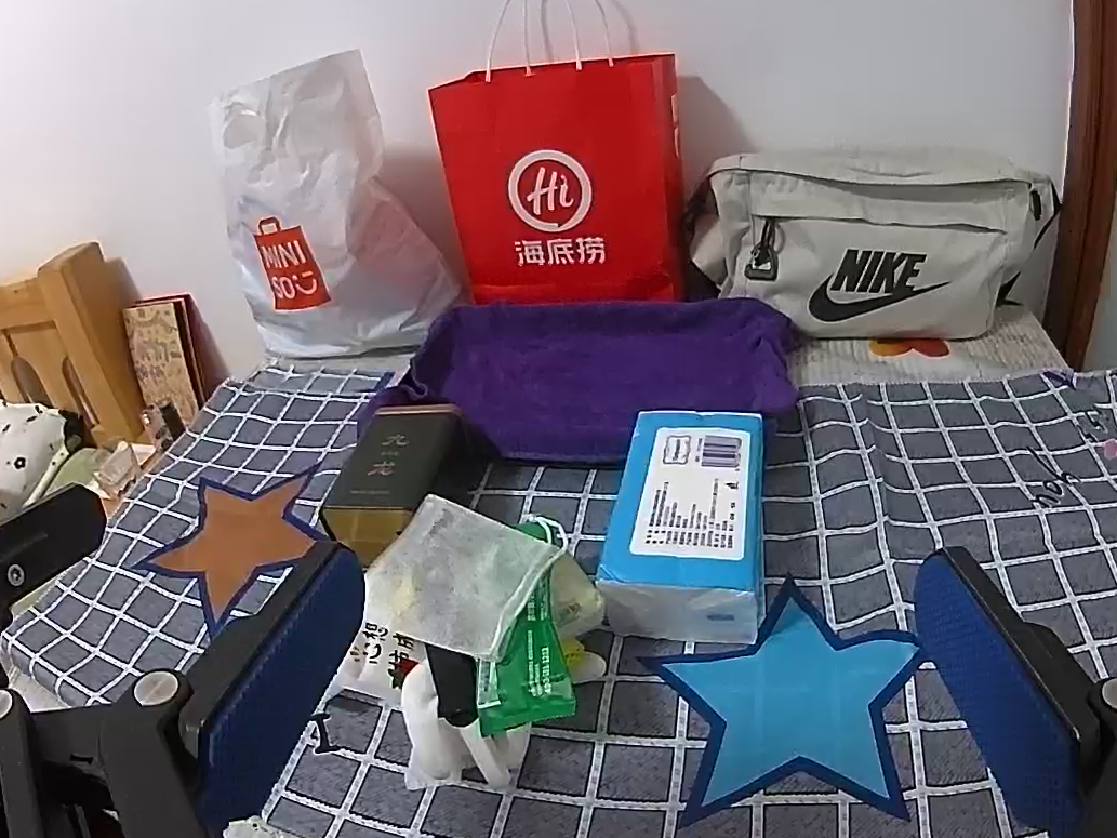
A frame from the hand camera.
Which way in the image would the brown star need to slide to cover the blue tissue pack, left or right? right
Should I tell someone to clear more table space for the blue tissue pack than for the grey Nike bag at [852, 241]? no
